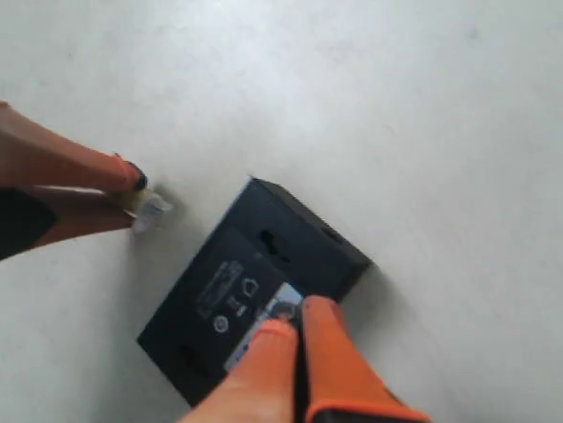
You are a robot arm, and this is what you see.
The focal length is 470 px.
Are the gripper fingertips closer than 2 cm to the black box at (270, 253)? (Y/N)
Answer: N.
